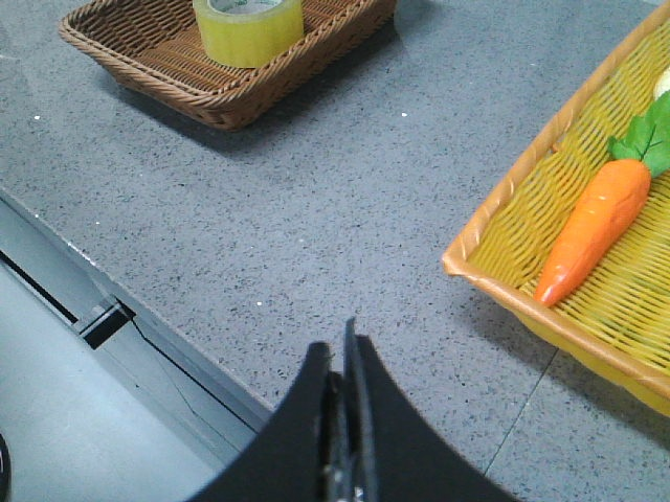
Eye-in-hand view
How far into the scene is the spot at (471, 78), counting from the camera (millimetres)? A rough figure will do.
527 mm
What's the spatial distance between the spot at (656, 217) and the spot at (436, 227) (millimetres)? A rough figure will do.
159 mm
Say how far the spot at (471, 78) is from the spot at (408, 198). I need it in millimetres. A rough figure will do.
184 mm
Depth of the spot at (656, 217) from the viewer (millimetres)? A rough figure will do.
383 mm
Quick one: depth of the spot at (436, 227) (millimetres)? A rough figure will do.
399 mm
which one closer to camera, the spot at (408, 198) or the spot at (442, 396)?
the spot at (442, 396)
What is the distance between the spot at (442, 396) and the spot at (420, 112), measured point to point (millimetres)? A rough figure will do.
284 mm
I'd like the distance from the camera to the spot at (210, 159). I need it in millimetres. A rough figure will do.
467 mm
